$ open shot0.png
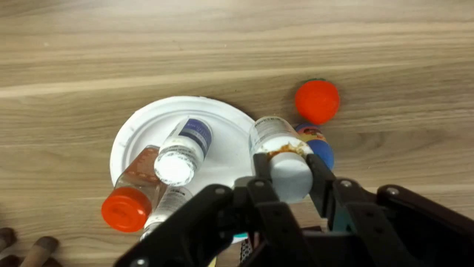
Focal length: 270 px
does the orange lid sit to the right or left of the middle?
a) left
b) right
a
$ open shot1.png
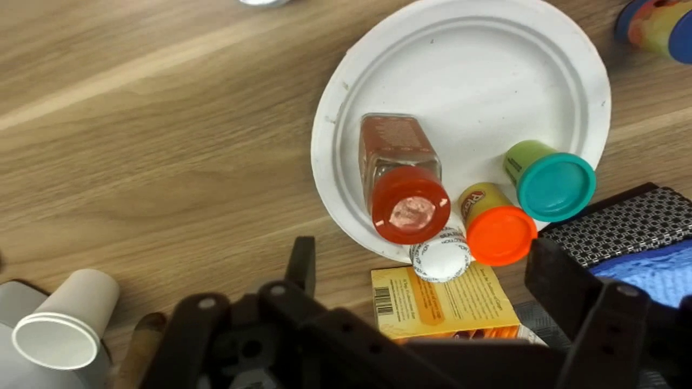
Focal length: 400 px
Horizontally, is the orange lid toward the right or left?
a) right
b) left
a
